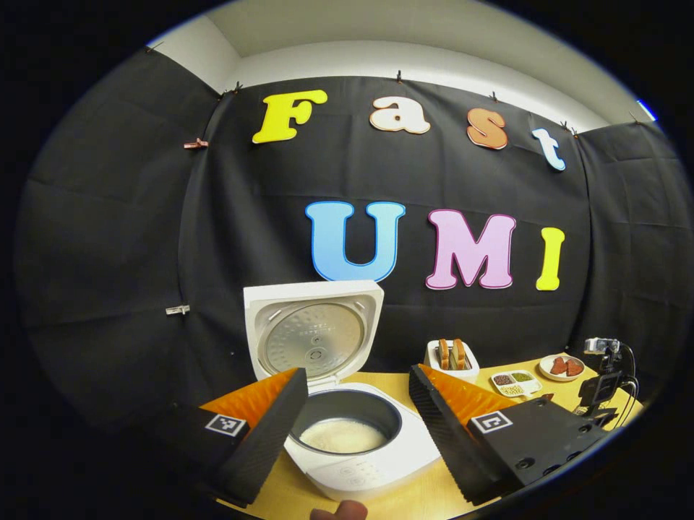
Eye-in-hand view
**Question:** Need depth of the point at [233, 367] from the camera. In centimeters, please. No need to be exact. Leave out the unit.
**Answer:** 76

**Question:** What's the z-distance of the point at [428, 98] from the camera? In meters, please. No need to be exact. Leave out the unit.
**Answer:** 0.72

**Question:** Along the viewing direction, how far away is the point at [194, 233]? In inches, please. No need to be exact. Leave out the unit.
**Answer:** 30

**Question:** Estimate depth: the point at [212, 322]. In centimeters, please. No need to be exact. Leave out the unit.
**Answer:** 76

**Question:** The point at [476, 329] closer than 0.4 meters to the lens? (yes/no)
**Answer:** no

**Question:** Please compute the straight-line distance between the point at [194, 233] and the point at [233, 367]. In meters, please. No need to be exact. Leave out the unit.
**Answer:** 0.63

